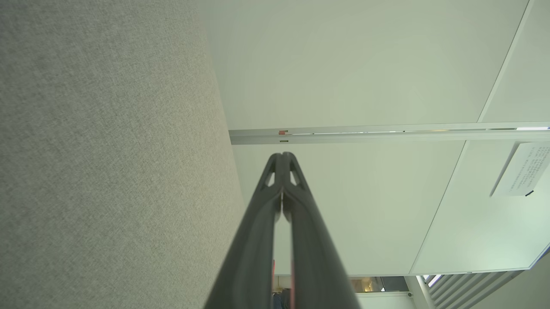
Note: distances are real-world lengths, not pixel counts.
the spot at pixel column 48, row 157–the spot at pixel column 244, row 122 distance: 69.1 centimetres
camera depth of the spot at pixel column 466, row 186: 86.2 centimetres
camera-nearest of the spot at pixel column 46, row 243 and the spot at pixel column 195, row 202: the spot at pixel column 46, row 243
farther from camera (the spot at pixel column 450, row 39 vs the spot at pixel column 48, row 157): the spot at pixel column 450, row 39
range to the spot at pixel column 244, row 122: 81.0 centimetres
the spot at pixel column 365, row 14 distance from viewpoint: 58.3 centimetres
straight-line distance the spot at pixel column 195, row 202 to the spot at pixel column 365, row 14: 65.6 centimetres
